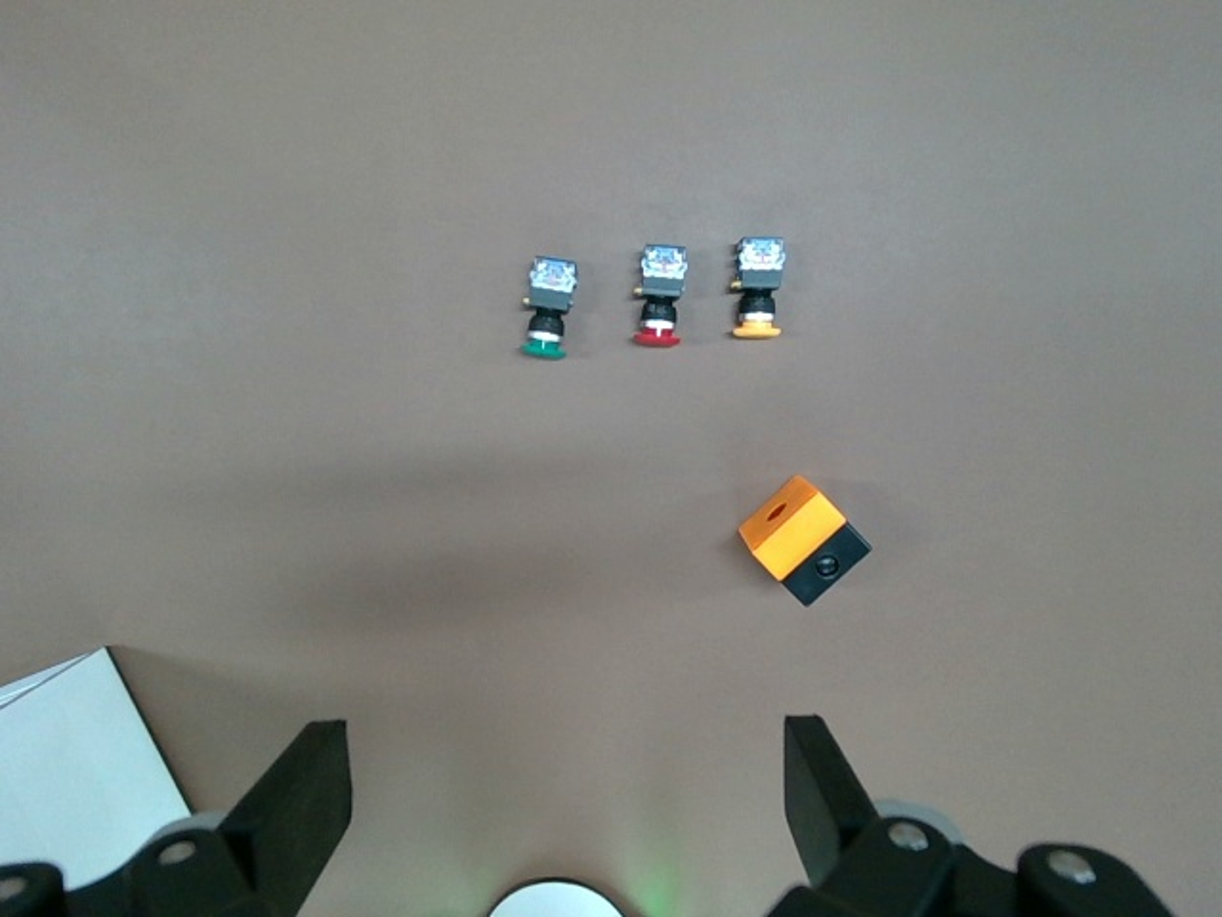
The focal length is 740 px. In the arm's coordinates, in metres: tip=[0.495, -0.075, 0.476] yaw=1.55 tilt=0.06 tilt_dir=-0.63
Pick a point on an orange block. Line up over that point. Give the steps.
Orange block: at (799, 516)
Going straight down, the gripper lands at: (615, 439)
Gap right in the picture ≈ 0.144 m
Gap up in the picture ≈ -0.052 m
Picture right, in the arm's axes = (cos(yaw), sin(yaw)) = (cos(1.55), sin(1.55)) = (0.021, 1.000)
Picture up, in the arm's axes = (-sin(yaw), cos(yaw)) = (-1.000, 0.021)
Move = gap right × picture right + gap up × picture up = 0.144 × (0.021, 1.000) + (-0.052) × (-1.000, 0.021) = (0.055, 0.143) m
Goal = tip + move = (0.495, -0.075) + (0.055, 0.143) = (0.550, 0.068) m
Distance to move = √(0.055² + 0.143²) = 0.153 m
Lined up before moving (within 0.02 m)? 0.153 ≥ 0.02, so no
